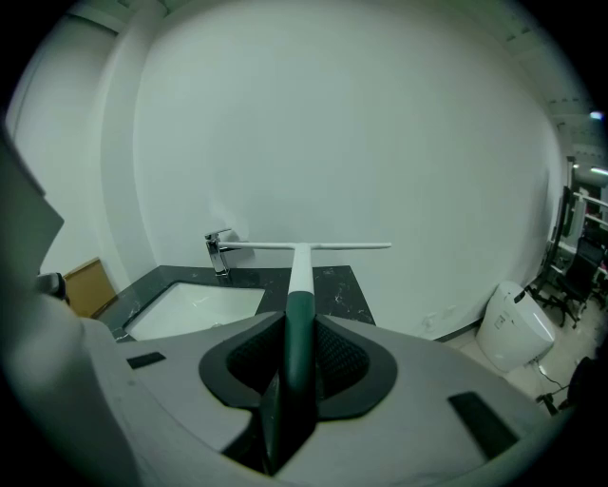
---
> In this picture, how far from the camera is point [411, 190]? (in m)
0.420
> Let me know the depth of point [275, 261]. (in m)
0.546
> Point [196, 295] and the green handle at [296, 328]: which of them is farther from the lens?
point [196, 295]
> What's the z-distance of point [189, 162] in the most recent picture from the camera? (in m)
0.434
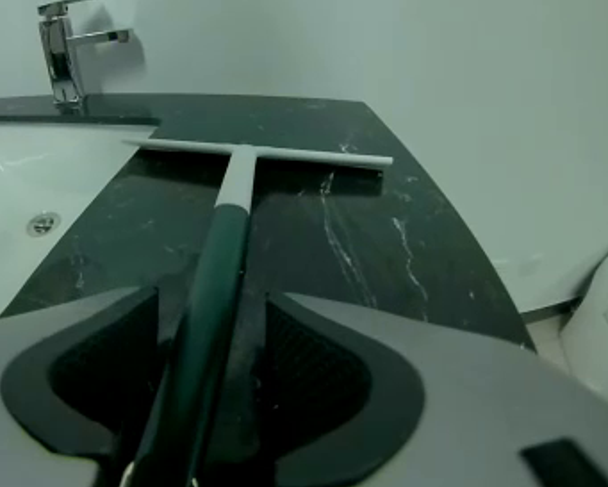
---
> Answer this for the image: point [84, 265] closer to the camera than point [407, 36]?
Yes
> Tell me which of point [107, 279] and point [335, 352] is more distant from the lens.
point [107, 279]
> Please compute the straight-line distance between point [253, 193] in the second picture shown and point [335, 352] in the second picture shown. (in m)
0.143
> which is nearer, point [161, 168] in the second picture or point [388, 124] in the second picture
point [161, 168] in the second picture
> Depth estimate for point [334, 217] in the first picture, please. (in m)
0.475
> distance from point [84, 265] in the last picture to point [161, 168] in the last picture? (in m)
0.111
